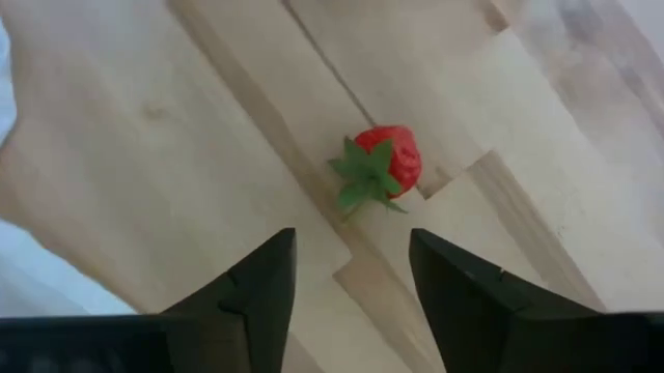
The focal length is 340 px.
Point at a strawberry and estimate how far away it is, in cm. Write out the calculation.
Location: (379, 166)
Opposite edges: (333, 168), (421, 168)
Apparent size = 421 − 333 = 88 px
True size ≈ 3.7 cm
Depth = focal length × true size ÷ apparent size = 340 × 3.7 ÷ 88 = 14.3 cm
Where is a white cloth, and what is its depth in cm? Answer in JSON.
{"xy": [47, 289], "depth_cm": 14.0}
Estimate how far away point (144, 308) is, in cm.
15.0
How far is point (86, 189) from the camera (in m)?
0.149
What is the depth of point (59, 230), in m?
0.147
